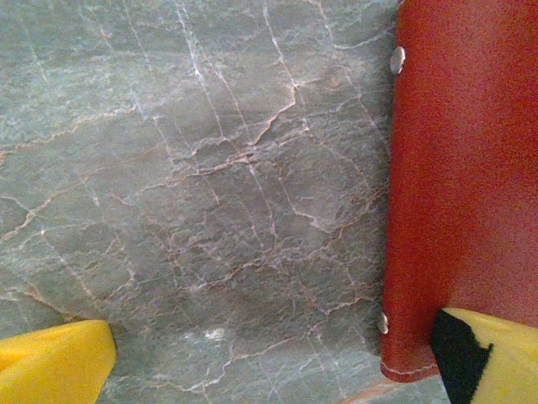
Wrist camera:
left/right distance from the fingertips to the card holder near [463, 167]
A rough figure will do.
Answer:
2in to the right
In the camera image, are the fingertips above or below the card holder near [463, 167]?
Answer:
below
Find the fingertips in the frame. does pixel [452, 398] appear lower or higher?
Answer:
lower
